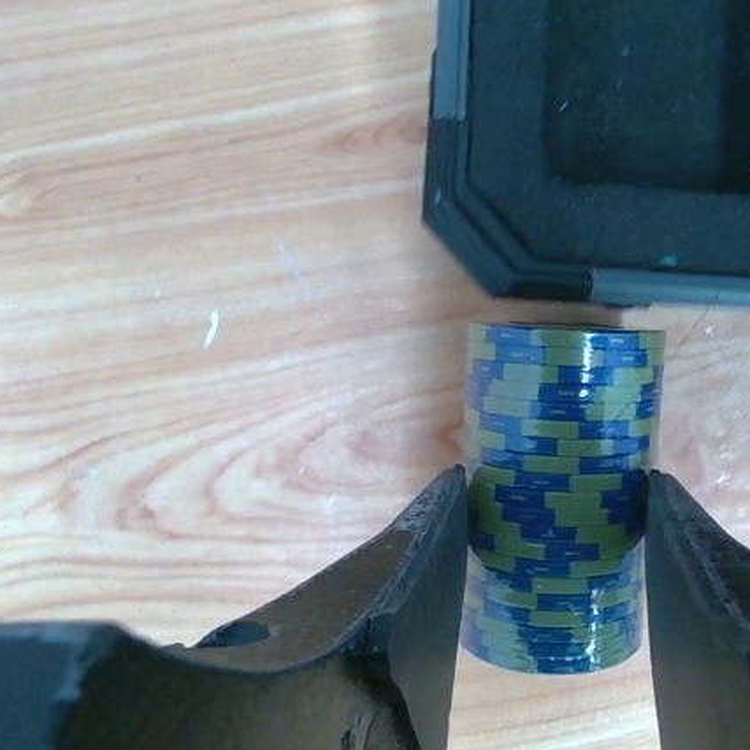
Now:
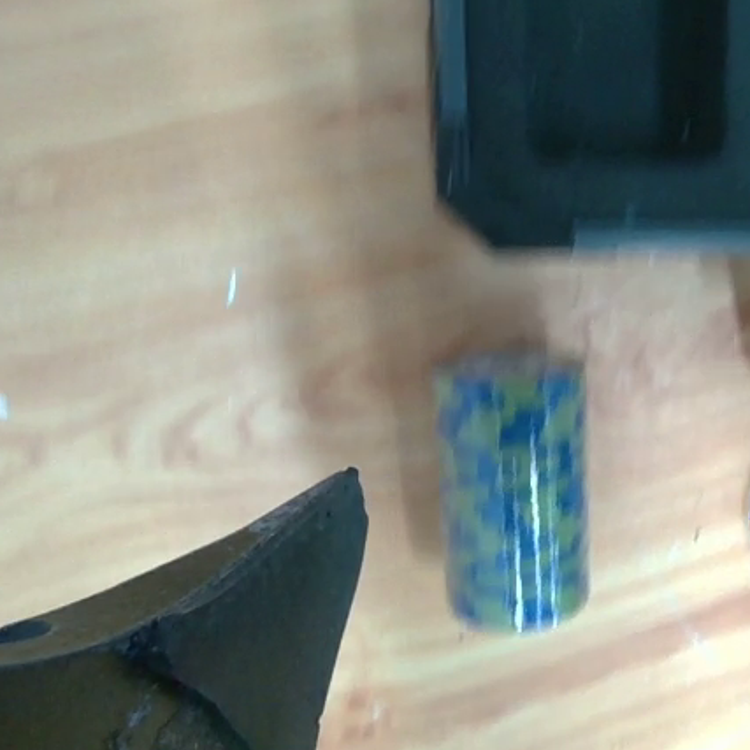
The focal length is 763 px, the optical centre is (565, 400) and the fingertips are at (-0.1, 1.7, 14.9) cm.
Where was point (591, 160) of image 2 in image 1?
[621, 185]
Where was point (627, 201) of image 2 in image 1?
[666, 242]
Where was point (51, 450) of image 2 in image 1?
out of view
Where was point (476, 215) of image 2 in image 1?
[468, 243]
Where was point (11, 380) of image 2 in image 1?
out of view
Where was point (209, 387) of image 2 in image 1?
[175, 442]
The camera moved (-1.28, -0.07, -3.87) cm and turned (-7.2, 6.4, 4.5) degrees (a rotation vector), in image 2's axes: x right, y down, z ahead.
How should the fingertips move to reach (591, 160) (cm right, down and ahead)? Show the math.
Match in image 1: (621, 185)
Lens distortion: small
Corrected for the turn = (621, 185) rotated by (7.2, -6.4, -4.5) degrees = (515, 77)
Shift in y = 77 − 160 = -83 px
Pixels from centre = 77 − 400 = -323 px
Depth = (focal length × move down − pixels from centre × move ahead) / shift = (763 × (-0.07) − (-323) × (-3.87)) / (-83) = (-53.41 − 1250.01) / (-83) = -1303.42 / (-83) = 15.7 cm
Right of the camera = (x − centre x) × depth / focal length = (591 − 565) × 15.7 / 763 = 0.5 cm
Down from the camera = (y − centre y) × depth / focal length = (160 − 400) × 15.7 / 763 = -4.9 cm
Offset = (right, down, depth) − fingertips = (0.5, -4.9, 15.7) − (-0.1, 1.7, 14.9) = (0.6, -6.6, 0.8) cm
Would closing now pinch that exact spot? no
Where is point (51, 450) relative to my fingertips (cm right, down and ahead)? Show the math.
Match in image 1: out of view, so can't triangulate
Depth ≈ 19.4 cm
Right of the camera = (x − centre x) × depth / focal length = (51 − 565) × 19.4 / 763 = -13.1 cm
Down from the camera = (y − centre y) × depth / focal length = (450 − 400) × 19.4 / 763 = 1.3 cm
Offset = (right, down, depth) − fingertips = (-13.1, 1.3, 19.4) − (-0.1, 1.7, 14.9) = (-13.0, -0.4, 4.5) cm
Would closing now pinch that exact spot? no
